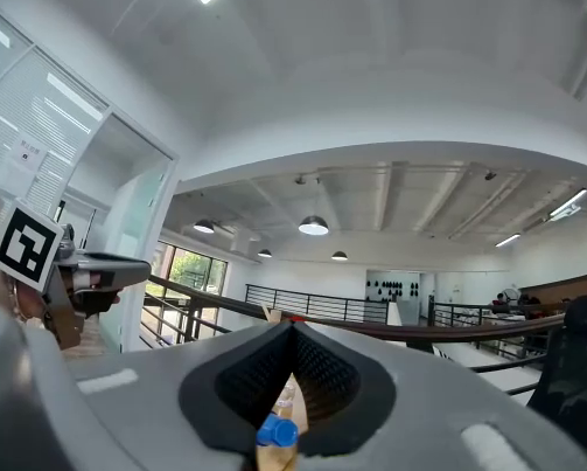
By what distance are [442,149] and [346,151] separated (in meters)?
0.709

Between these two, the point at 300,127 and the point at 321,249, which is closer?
the point at 300,127

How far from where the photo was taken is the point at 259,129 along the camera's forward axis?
1.655 metres

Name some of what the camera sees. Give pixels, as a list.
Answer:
- blue cup (277, 433)

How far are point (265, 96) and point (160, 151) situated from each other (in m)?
1.425

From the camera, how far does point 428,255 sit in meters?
5.395

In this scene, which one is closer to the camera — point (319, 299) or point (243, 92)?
point (243, 92)

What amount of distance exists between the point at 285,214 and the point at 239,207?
155.1cm

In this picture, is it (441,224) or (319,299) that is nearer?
(441,224)

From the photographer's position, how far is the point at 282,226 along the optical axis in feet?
20.907

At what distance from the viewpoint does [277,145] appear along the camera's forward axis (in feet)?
4.722

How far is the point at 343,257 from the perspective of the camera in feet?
17.542

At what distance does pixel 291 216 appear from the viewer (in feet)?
19.018

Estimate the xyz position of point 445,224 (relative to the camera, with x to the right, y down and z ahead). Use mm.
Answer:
(4824, -331, 4599)

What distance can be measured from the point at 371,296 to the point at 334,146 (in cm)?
664.3

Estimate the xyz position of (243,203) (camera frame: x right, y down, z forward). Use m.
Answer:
(-1.574, -0.991, 5.373)

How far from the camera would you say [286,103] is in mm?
1659

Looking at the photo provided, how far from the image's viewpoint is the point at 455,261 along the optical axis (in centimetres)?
492.9
